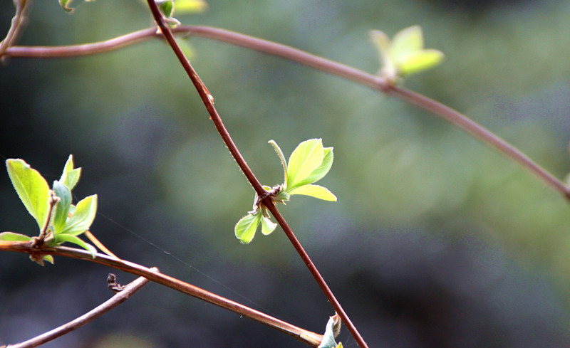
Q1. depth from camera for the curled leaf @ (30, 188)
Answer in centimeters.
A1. 20.3

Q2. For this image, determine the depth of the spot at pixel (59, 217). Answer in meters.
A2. 0.193

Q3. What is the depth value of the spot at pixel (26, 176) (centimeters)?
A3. 20.2

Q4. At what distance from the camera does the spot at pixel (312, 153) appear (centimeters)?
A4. 21.7

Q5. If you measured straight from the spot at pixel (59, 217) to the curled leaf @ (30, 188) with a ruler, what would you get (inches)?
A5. 0.7

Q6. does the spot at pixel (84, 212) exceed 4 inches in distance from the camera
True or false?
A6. true

